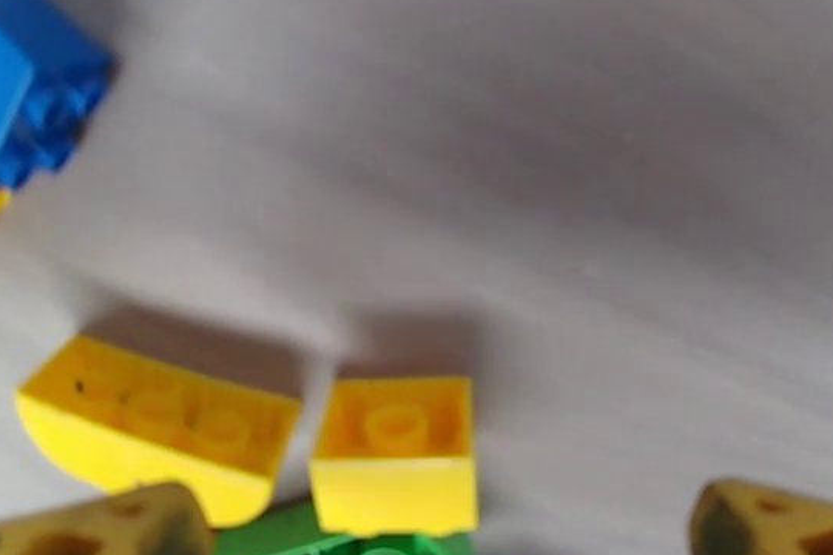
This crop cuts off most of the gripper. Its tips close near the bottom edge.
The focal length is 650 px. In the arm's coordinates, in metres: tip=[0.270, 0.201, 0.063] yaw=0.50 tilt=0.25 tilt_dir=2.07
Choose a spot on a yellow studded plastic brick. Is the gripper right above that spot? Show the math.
Yellow studded plastic brick: at (394, 452)
Where the gripper would land: (469, 413)
Offset right in the picture ≈ -0.014 m
Offset up in the picture ≈ -0.005 m
Picture right, in the arm's axes = (cos(yaw), sin(yaw)) = (cos(0.50), sin(0.50)) = (0.878, 0.479)
Picture up, in the arm's axes = (-sin(yaw), cos(yaw)) = (-0.479, 0.878)
Move = offset right × picture right + offset up × picture up = -0.014 × (0.878, 0.479) + (-0.005) × (-0.479, 0.878) = (-0.010, -0.011) m
Goal = tip + move = (0.270, 0.201) + (-0.010, -0.011) = (0.260, 0.190) m
Length of the move = √((-0.010)² + (-0.011)²) = 0.015 m
Lined up (within 0.02 m)? 0.015 < 0.02, so yes
